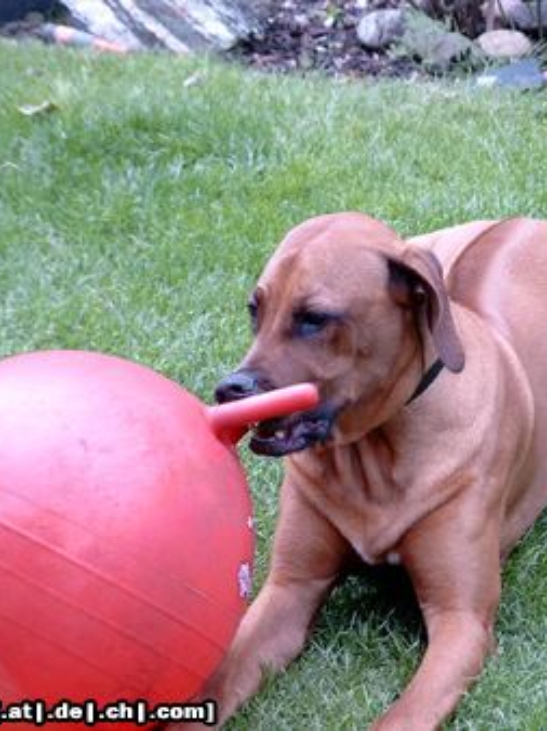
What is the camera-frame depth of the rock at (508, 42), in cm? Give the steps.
Edge pixels: (476, 41), (532, 44)
True span across the view ≈ 38.9 cm
Apparent span = sqrt((532 - 476)^2 + (44 - 41)^2) = 56 px
Focal length ≈ 1290 px
Distance from the camera = focal length * true span / apparent span = 1290 * 38.9 / 56 = 896.1 cm
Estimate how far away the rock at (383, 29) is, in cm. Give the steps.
Edge pixels: (355, 28), (404, 28)
True span across the view ≈ 34.9 cm
Apparent span = 404 - 355 = 49 px
Distance from the camera = focal length * true span / apparent span = 1290 * 34.9 / 49 = 918.8 cm
